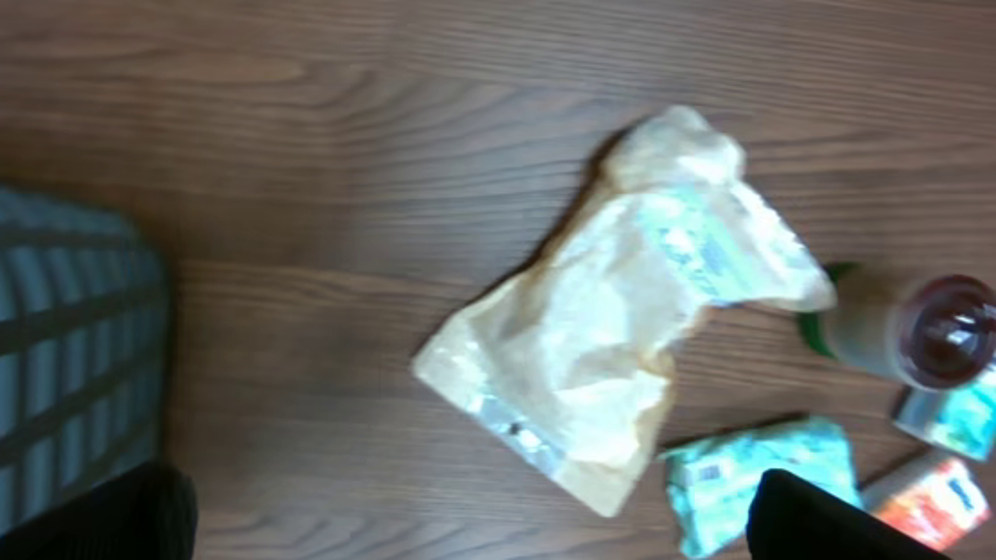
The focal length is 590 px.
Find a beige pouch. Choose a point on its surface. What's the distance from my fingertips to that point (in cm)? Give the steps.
Where the fingertips would meet: pixel (461, 495), depth ≈ 9.5 cm
Beige pouch: pixel (546, 359), depth ≈ 34.1 cm
Ahead = object depth − fingertip depth = 34.1 − 9.5 = 24.6 cm
Right of the fingertips ≈ 4.7 cm
Down from the fingertips ≈ 0.8 cm
Total distance = √(ahead² + right² + down²) = √(24.6² + 4.7² + 0.8²) = 25.1 cm
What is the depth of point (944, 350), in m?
0.307
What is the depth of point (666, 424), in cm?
39.1
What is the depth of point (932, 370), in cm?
30.9
